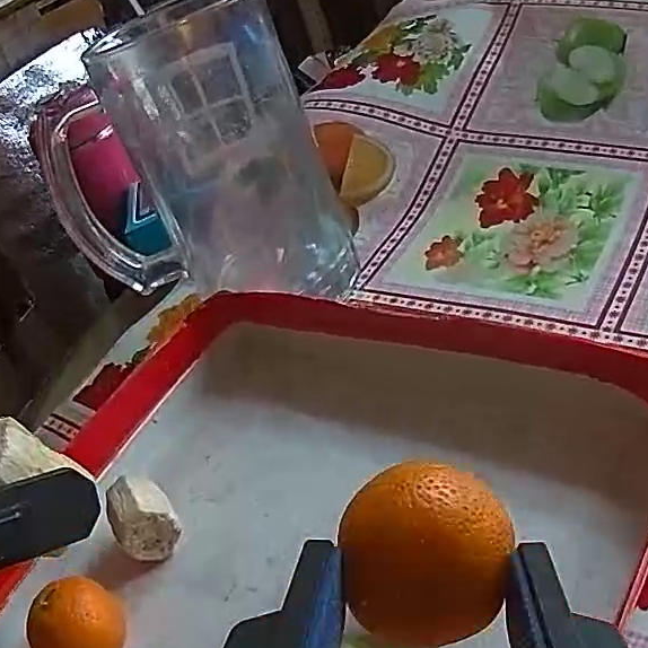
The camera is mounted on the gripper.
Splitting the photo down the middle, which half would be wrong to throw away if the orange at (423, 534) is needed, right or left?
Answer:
Right.
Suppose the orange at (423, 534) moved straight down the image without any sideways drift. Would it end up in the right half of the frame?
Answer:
Yes.
